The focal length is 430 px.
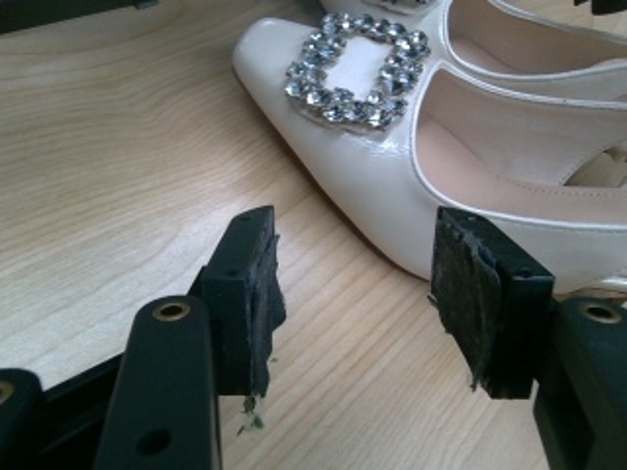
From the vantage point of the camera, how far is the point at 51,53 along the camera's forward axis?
15.3 cm

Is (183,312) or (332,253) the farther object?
(332,253)

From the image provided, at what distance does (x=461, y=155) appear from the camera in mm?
183

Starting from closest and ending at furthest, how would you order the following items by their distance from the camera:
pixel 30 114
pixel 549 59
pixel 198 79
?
1. pixel 30 114
2. pixel 198 79
3. pixel 549 59

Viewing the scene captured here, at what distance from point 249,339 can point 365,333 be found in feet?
0.271

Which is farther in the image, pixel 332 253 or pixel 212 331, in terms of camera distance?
pixel 332 253

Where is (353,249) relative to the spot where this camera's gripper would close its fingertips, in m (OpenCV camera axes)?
(0.006, 0.004, 0.053)

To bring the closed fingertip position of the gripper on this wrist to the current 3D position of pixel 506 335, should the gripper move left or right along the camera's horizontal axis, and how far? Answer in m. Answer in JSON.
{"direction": "right", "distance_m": 0.024}

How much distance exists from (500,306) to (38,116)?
0.497 feet

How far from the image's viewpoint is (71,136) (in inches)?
5.63

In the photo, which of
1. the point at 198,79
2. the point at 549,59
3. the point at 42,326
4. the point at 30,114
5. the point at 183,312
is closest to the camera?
the point at 183,312

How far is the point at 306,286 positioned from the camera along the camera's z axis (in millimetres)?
151

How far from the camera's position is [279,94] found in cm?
15.1

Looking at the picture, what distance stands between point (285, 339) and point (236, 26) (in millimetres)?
143

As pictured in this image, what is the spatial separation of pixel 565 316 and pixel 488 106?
12.7 centimetres

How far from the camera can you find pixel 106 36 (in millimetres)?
166

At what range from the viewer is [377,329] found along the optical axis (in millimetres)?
154

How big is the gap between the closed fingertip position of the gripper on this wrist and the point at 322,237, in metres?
0.051

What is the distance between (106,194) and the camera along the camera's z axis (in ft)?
0.456

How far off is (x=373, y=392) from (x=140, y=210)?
99 mm

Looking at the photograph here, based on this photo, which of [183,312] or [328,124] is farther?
[328,124]

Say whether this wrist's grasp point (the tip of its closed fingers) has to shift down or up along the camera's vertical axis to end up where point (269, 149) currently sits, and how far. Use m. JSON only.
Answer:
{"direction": "up", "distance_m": 0.036}

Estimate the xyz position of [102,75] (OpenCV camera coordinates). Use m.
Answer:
(-0.078, -0.060, 0.158)

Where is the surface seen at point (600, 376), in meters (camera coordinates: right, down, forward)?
(0.038, 0.019, 0.055)

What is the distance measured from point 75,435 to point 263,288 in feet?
0.131

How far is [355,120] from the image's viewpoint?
0.450ft

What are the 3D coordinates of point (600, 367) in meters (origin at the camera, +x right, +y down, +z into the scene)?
(0.038, 0.018, 0.056)
